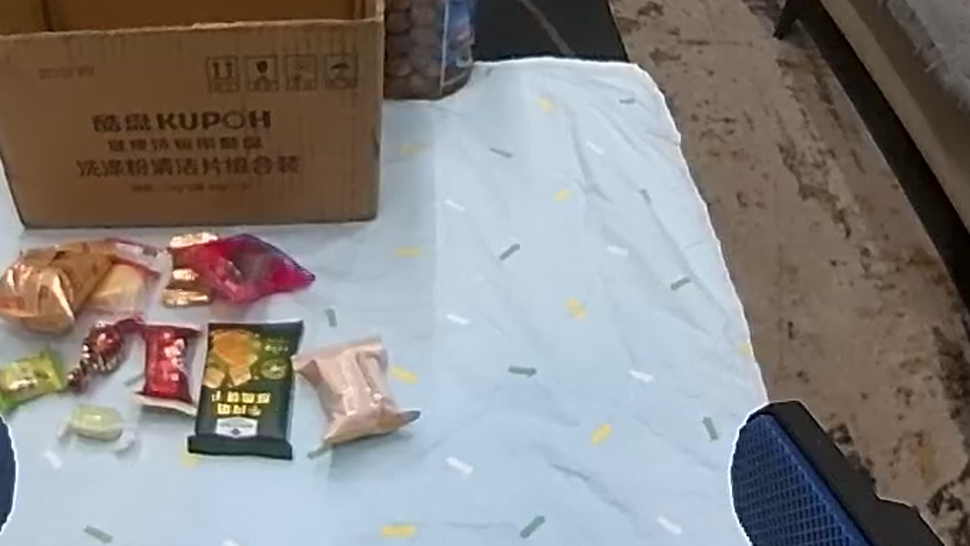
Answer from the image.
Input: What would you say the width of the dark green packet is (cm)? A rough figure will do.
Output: roughly 5 cm
